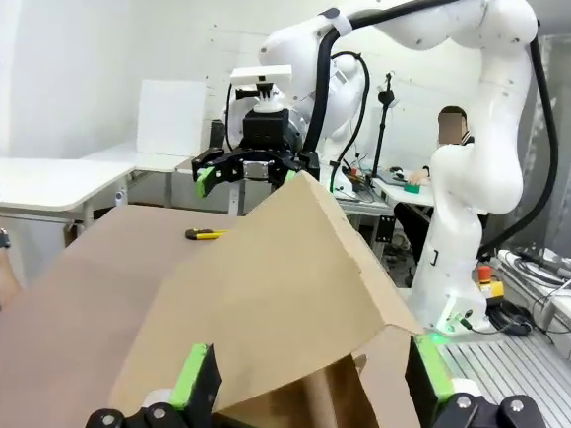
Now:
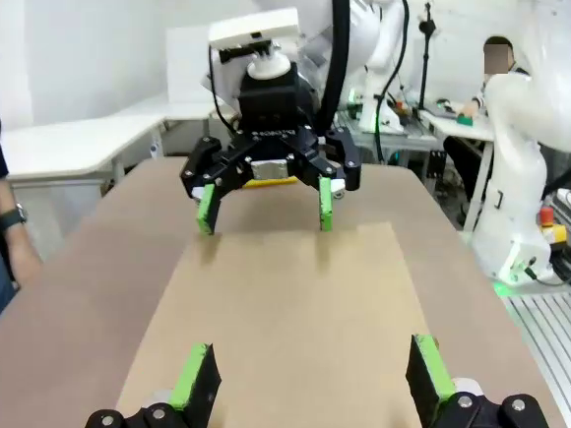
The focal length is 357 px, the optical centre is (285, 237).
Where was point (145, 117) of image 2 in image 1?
[115, 163]
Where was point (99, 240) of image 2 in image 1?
[79, 271]
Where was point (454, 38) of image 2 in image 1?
[411, 109]
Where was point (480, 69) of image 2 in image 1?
[434, 138]
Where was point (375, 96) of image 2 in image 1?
[331, 163]
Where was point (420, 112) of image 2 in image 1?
[373, 180]
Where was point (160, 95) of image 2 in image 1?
[129, 144]
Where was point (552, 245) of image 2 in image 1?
[489, 299]
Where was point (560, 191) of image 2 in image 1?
[500, 251]
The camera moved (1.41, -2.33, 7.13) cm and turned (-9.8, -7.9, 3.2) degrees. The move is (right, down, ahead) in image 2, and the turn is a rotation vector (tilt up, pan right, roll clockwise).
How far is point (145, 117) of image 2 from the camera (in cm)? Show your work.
Match in image 1: (115, 163)
Lens distortion: too large to triangulate
Estimated depth ~ 110.0 cm
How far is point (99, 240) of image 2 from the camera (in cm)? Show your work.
Match in image 1: (79, 271)
Lens distortion: too large to triangulate
Estimated depth ~ 45.4 cm
